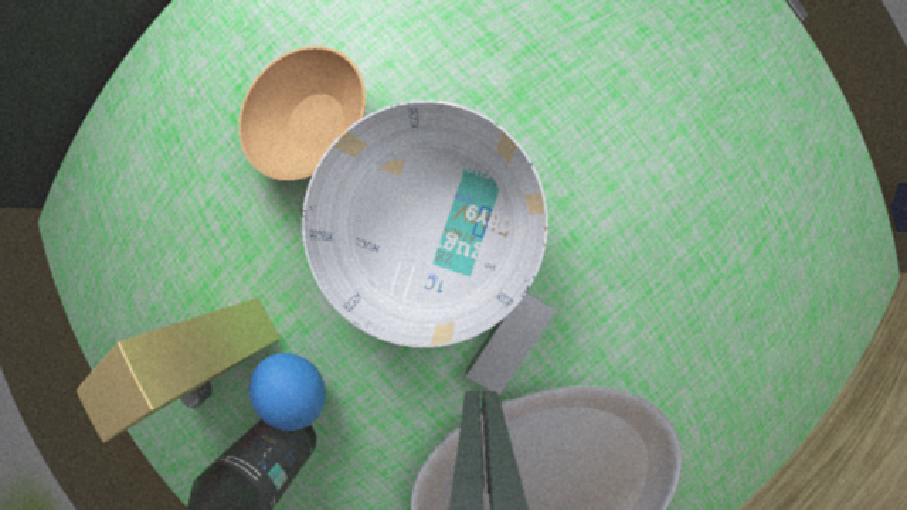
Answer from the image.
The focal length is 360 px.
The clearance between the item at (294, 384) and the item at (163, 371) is 9 millimeters.
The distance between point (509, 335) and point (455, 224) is 95 millimeters.
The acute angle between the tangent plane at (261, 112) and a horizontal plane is 53°.
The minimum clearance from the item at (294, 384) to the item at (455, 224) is 73 millimeters.
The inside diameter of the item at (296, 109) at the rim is 108 millimeters.
